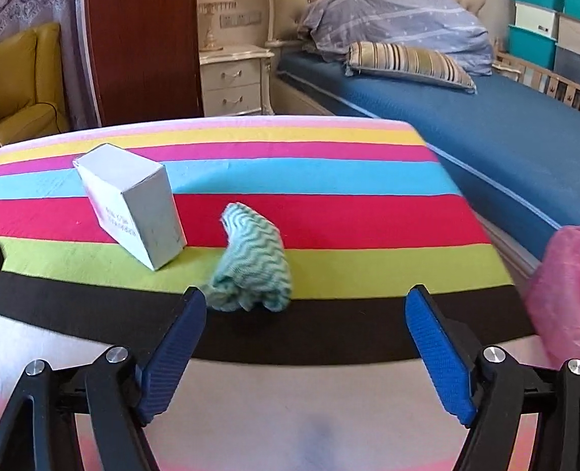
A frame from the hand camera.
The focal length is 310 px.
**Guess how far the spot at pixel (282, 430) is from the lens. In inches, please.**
5.0 inches

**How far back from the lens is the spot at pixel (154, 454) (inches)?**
4.5 inches

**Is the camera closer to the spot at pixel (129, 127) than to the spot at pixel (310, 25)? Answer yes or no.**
yes

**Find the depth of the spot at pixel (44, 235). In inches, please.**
9.1 inches

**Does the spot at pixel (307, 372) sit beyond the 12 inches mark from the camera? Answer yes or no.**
no

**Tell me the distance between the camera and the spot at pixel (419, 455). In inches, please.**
4.4 inches

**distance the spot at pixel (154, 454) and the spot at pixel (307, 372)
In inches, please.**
3.6 inches

